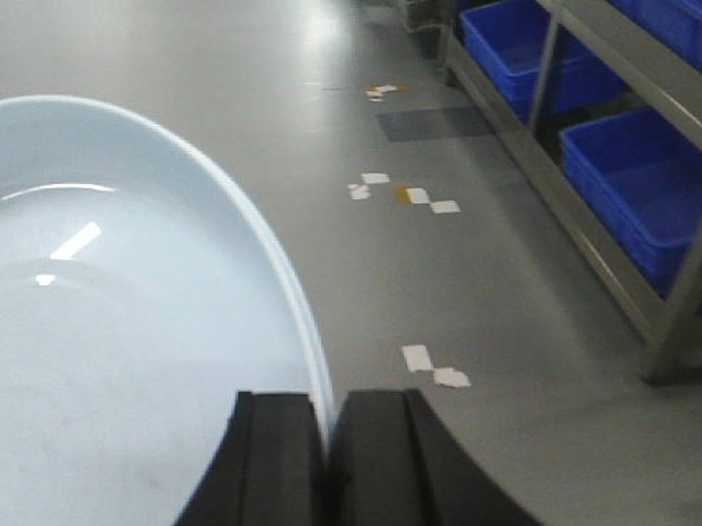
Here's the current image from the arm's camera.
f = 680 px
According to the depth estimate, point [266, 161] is 1.99 m from the camera.
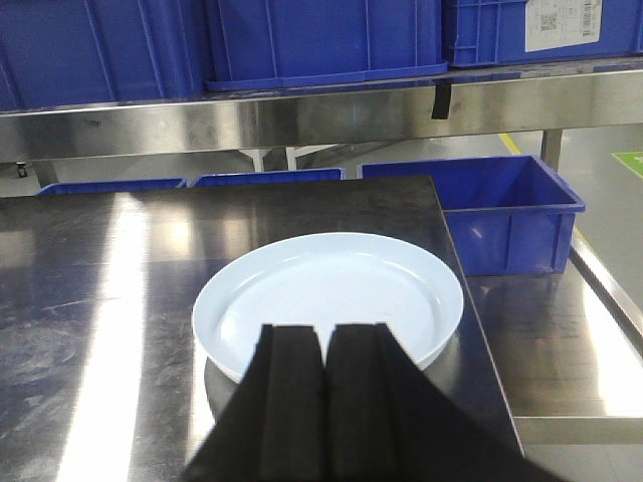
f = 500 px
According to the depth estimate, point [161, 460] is 0.26 m from the camera.
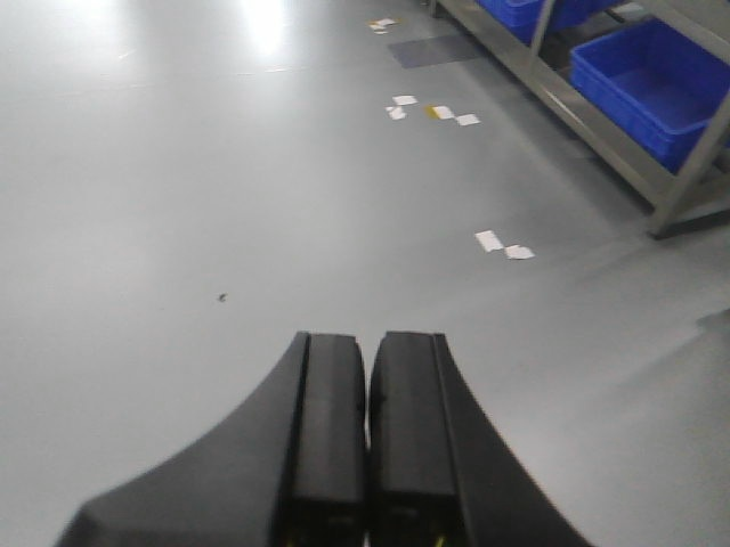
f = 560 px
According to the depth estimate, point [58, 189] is 1.52 m from the camera.
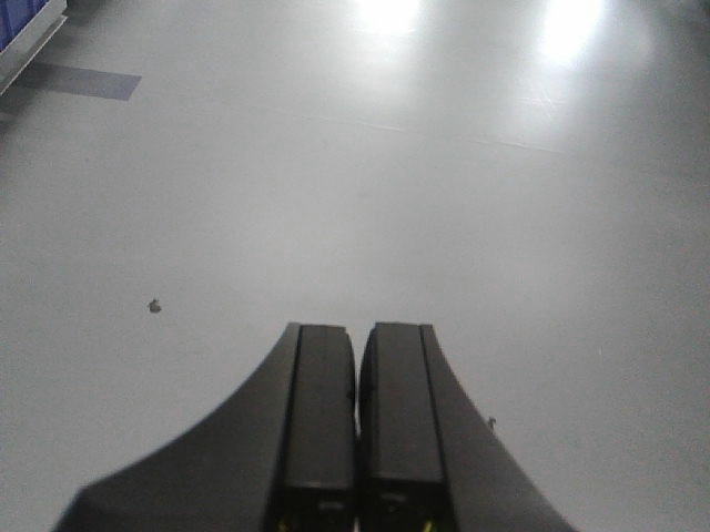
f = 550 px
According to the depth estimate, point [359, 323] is 1.25 m from the camera.
